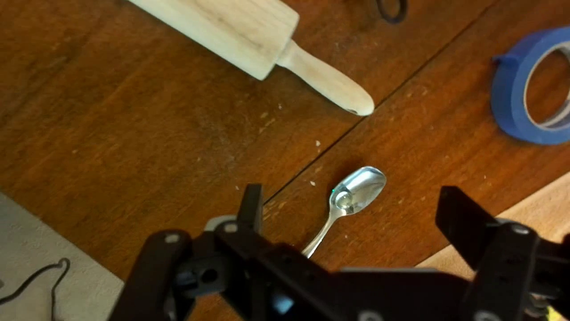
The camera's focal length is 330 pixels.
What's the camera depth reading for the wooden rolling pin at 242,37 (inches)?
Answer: 8.8
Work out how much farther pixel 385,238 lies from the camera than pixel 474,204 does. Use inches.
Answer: 8.8
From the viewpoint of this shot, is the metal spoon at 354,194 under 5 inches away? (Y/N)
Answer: N
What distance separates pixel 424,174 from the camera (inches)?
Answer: 13.5
